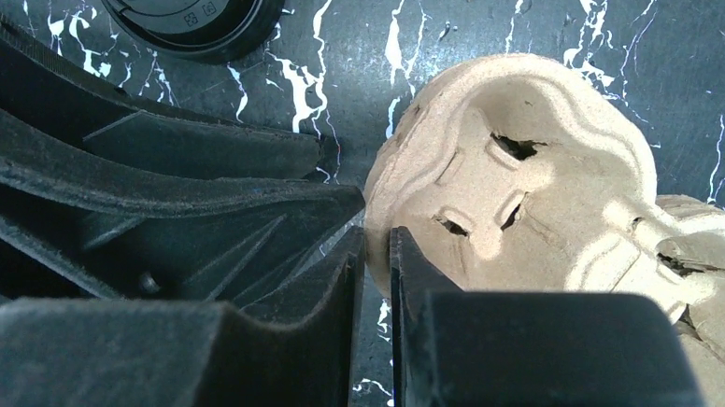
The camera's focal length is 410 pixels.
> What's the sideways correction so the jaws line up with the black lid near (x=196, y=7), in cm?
left by 8.5 cm
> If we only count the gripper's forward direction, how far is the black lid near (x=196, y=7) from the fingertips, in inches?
approximately 4.1 in
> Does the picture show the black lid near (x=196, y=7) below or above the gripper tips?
above
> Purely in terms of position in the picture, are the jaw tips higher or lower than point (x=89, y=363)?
higher
